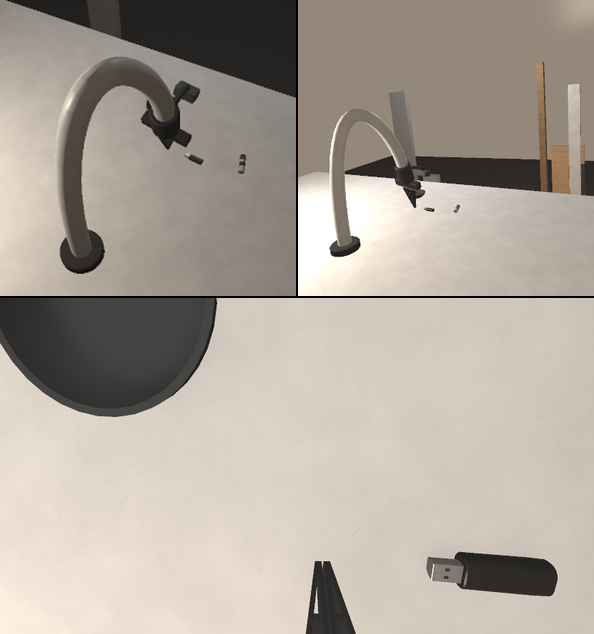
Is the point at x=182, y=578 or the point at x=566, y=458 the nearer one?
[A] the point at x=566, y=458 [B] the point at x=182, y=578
[A] the point at x=566, y=458

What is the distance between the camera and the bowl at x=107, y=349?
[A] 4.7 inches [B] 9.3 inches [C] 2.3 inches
[A] 4.7 inches

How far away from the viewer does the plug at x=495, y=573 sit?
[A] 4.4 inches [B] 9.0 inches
[A] 4.4 inches

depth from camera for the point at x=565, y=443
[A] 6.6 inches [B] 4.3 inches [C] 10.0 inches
[B] 4.3 inches

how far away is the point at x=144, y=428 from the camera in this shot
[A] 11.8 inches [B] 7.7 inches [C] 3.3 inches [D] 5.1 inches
[D] 5.1 inches

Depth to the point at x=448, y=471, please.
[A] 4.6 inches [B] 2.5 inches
[A] 4.6 inches

